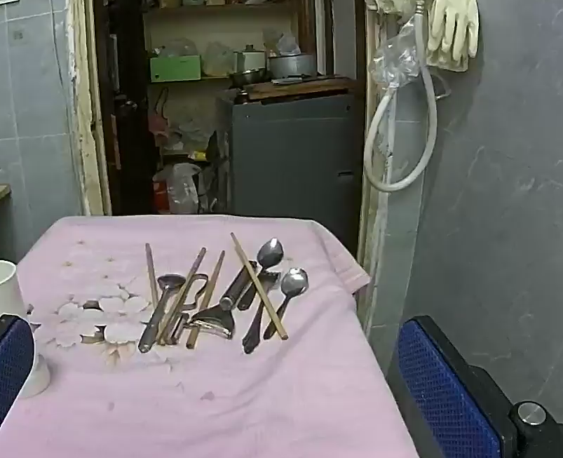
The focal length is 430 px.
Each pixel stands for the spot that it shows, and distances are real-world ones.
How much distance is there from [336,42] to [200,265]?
1.57 m

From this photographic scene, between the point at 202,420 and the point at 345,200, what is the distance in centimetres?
118.9

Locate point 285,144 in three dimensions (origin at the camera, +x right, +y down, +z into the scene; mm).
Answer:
(16, -266, 1360)

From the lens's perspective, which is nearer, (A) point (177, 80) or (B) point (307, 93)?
(B) point (307, 93)

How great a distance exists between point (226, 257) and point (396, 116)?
23.30 inches

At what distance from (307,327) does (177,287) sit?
182mm

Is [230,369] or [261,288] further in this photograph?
[261,288]

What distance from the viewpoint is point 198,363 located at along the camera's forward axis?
42.6cm

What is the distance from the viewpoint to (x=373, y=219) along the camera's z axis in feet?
3.66

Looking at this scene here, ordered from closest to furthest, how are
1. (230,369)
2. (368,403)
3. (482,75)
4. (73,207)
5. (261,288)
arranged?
(368,403)
(230,369)
(261,288)
(482,75)
(73,207)

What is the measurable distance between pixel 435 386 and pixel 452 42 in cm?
77.7

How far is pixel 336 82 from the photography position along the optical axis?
1.40 m

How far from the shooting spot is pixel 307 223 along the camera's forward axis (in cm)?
76.4

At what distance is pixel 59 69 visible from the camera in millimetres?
848

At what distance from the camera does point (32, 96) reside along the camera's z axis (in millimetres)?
859

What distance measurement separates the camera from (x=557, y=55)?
517 millimetres

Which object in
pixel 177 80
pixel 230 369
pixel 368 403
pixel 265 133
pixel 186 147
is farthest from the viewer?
pixel 186 147

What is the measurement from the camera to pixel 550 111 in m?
0.56

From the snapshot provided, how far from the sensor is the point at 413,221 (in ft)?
3.62

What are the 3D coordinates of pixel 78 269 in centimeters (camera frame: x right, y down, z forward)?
(-29.3, 6.3, 57.7)

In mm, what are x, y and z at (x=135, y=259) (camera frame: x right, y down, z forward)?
(-216, 47, 619)

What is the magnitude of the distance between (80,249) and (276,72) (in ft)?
3.86

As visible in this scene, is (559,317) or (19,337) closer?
(19,337)
